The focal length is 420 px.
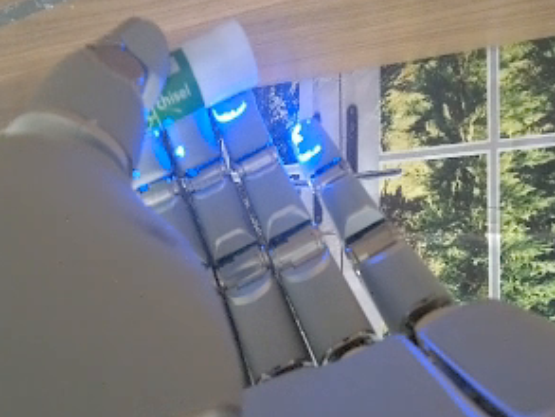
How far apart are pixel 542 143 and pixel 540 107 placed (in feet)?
0.104

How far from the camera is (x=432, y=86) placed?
467mm

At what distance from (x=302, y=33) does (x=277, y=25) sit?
2.7cm

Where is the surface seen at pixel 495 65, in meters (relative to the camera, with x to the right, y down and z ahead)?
(0.217, -0.128, 0.442)

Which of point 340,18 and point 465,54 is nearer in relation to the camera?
point 340,18

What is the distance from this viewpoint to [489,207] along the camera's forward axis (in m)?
0.431

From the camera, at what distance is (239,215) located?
0.129 metres

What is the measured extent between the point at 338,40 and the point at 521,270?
273 millimetres

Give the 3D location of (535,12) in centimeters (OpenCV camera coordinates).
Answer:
(21.6, -14.8, 37.8)

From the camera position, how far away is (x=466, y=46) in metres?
0.442

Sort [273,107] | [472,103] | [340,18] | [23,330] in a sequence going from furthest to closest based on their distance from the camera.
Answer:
[273,107] > [472,103] > [340,18] > [23,330]

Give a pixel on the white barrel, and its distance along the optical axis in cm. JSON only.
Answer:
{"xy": [201, 72], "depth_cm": 14.1}

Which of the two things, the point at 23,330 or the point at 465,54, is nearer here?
the point at 23,330

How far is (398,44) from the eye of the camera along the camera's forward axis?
0.440 meters

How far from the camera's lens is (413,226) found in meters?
0.464

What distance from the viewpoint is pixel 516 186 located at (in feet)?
1.387

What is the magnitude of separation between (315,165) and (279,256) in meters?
0.038

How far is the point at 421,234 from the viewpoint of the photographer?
45.9 centimetres
